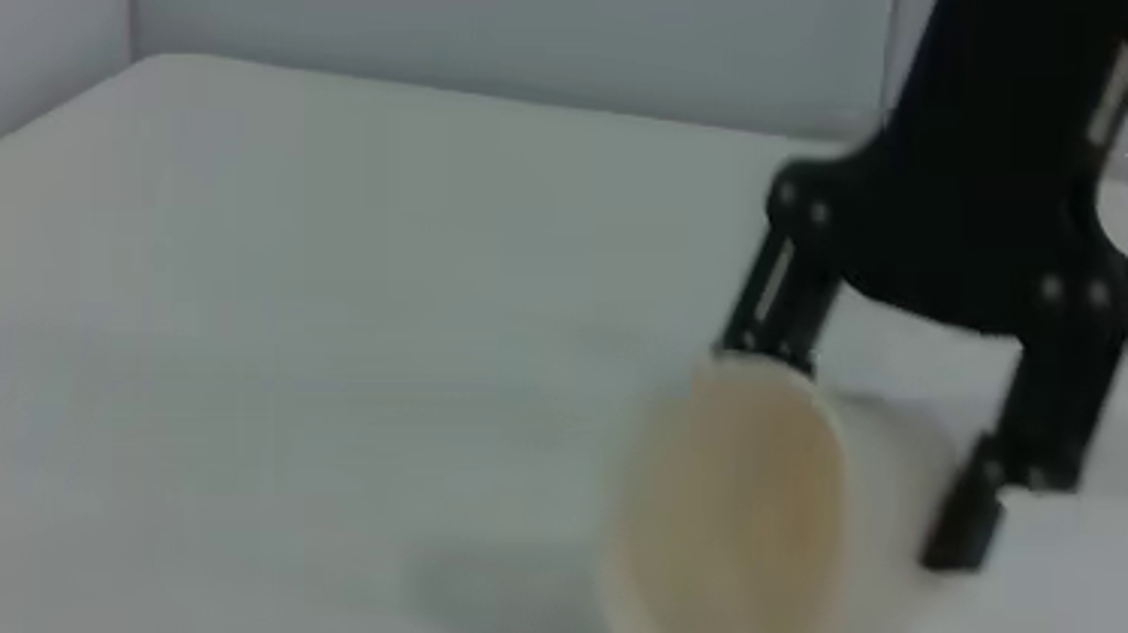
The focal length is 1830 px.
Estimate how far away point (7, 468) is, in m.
0.543
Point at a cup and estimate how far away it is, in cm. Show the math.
Position in the image: (776, 504)
Endpoints: (609, 514), (924, 569)
Span in the image = sqrt((924 - 609)^2 + (569 - 514)^2) = 320 px
Physical span: about 7.2 cm
Distance from the camera = focal length * physical span / span in the image = 1830 * 7.2 / 320 = 41.2 cm
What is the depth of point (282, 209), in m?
0.746
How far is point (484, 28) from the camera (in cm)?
87.8
